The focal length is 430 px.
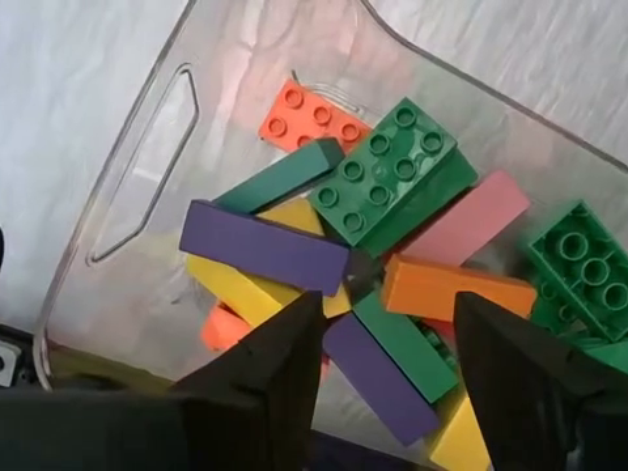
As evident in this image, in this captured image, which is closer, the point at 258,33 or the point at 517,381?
the point at 517,381

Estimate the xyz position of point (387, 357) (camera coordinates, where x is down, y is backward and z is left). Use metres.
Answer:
(0.062, -0.212, -0.038)

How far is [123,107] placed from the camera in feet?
0.802

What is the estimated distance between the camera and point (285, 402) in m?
0.070

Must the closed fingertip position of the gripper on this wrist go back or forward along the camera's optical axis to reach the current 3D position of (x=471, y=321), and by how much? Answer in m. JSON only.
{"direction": "back", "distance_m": 0.021}

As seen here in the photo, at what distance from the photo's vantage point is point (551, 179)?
9.19 inches

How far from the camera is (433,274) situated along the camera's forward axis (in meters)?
0.193

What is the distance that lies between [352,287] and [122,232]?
0.456 feet

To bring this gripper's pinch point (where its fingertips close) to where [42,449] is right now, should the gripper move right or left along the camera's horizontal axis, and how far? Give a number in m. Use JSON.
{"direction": "left", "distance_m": 0.040}

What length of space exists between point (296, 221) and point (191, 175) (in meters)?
0.079

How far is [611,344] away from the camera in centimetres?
18.4

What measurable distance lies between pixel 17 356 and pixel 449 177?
248mm

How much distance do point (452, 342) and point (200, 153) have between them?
172 millimetres

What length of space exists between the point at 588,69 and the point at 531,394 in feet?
0.766

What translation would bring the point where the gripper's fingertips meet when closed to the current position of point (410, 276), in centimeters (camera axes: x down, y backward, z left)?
(-0.1, -8.4, -2.8)

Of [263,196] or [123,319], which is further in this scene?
[123,319]

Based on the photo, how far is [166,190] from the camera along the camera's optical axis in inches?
9.75

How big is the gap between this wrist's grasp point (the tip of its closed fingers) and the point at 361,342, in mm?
110

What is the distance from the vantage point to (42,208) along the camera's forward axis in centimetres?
25.3

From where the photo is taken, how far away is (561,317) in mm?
206

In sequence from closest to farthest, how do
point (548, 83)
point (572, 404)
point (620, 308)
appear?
point (572, 404), point (620, 308), point (548, 83)

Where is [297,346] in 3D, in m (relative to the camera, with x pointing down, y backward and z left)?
(0.020, -0.076, 0.003)

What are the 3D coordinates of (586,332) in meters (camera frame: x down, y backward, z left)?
(0.049, -0.203, -0.137)

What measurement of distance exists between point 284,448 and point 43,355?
23.6 centimetres

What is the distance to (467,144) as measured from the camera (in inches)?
9.24

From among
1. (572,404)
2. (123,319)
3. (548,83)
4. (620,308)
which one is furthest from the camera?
(123,319)

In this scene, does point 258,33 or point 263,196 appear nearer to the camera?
point 263,196
